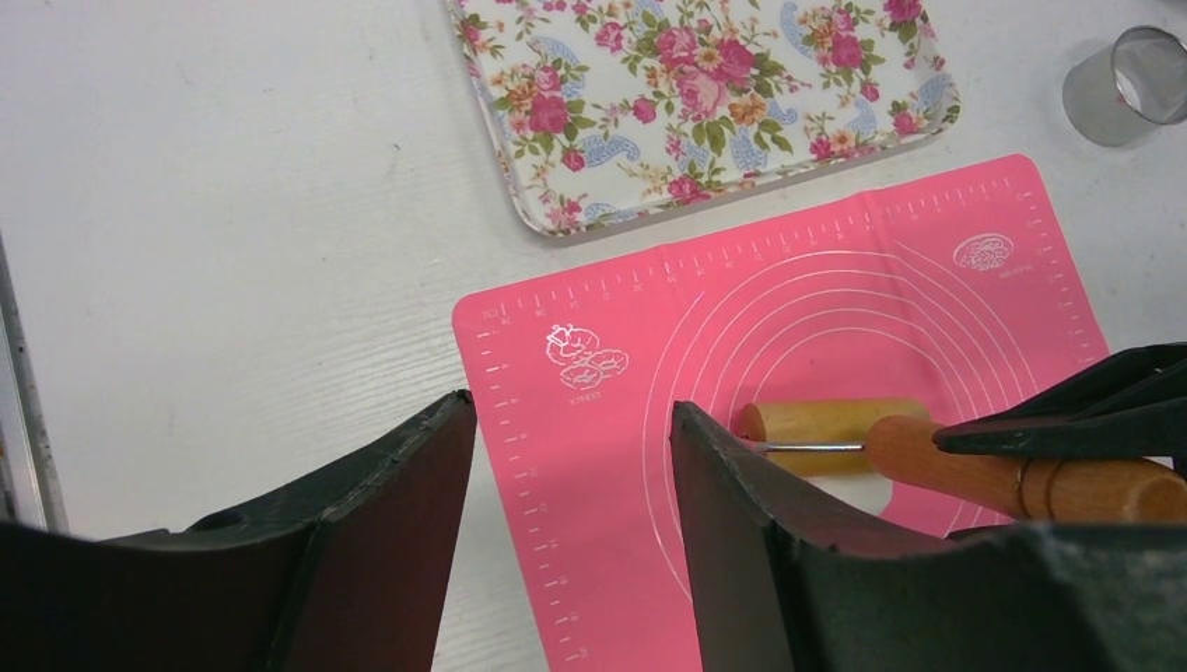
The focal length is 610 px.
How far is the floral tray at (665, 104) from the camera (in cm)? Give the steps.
Actual size: about 29.7 cm
Edges: (486, 117), (955, 117)
Size in the image = 955 - 486 = 469 px
Depth = focal length * actual size / size in the image = 610 * 29.7 / 469 = 38.6 cm
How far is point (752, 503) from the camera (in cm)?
8.3
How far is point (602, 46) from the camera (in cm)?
36.2
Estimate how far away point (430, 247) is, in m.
0.33
